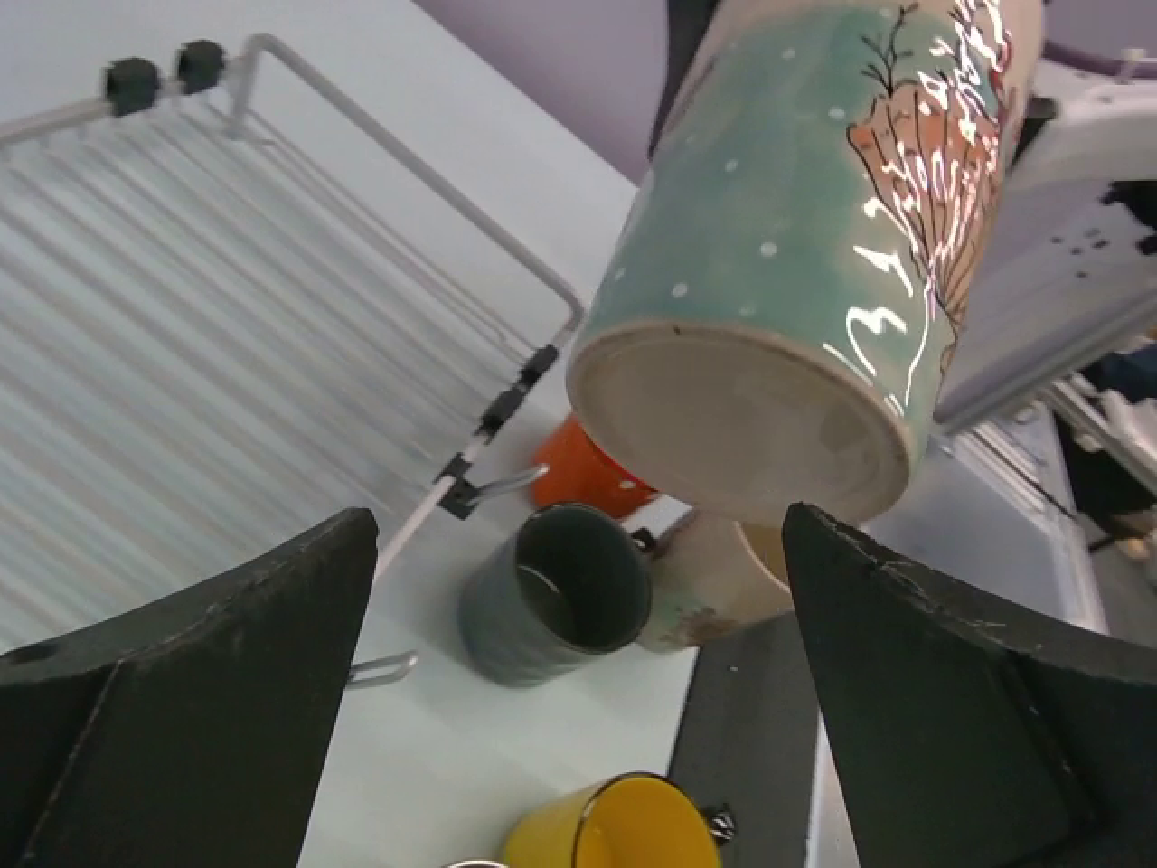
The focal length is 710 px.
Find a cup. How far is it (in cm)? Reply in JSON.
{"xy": [765, 344], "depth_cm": 12.4}
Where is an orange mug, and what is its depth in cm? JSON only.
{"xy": [581, 474], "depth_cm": 47.1}
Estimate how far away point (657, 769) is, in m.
0.45
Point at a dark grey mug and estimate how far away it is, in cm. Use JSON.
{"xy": [561, 597], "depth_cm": 46.5}
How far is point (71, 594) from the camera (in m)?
0.33
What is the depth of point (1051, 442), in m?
1.17
